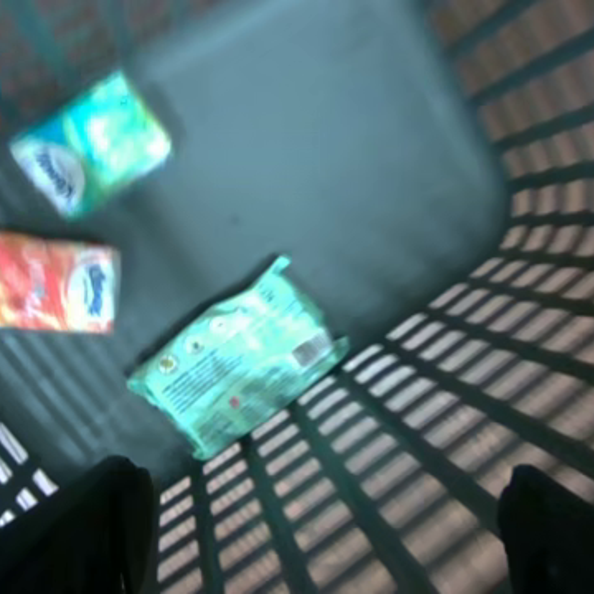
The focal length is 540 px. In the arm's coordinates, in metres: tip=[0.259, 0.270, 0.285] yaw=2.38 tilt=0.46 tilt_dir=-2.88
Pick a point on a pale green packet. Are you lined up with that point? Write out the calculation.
Pale green packet: at (258, 348)
Spot straight below the gripper: (218, 328)
Error right in the picture ≈ 0.025 m
Error up in the picture ≈ -0.013 m
Picture right, in the arm's axes = (cos(yaw), sin(yaw)) = (cos(2.38), sin(2.38)) = (-0.724, 0.690)
Picture up, in the arm's axes = (-sin(yaw), cos(yaw)) = (-0.690, -0.724)
Move = error right * picture right + error up * picture up = 0.025 * (-0.724, 0.690) + (-0.013) * (-0.690, -0.724) = (-0.009, 0.027) m
Goal = tip + move = (0.259, 0.270) + (-0.009, 0.027) = (0.250, 0.297) m
Distance to move = sqrt((-0.009)^2 + 0.027^2) = 0.028 m
Lined up (within 0.02 m)? 0.028 >= 0.02, so no
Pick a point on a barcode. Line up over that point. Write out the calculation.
Barcode: at (315, 347)
Spot straight below the gripper: (218, 328)
Error right in the picture ≈ 0.063 m
Error up in the picture ≈ -0.014 m
Picture right, in the arm's axes = (cos(yaw), sin(yaw)) = (cos(2.38), sin(2.38)) = (-0.724, 0.690)
Picture up, in the arm's axes = (-sin(yaw), cos(yaw)) = (-0.690, -0.724)
Move = error right * picture right + error up * picture up = 0.063 * (-0.724, 0.690) + (-0.014) * (-0.690, -0.724) = (-0.036, 0.054) m
Goal = tip + move = (0.259, 0.270) + (-0.036, 0.054) = (0.223, 0.324) m
Distance to move = sqrt((-0.036)^2 + 0.054^2) = 0.065 m
Already lined up (within 0.02 m)? 0.065 >= 0.02, so no
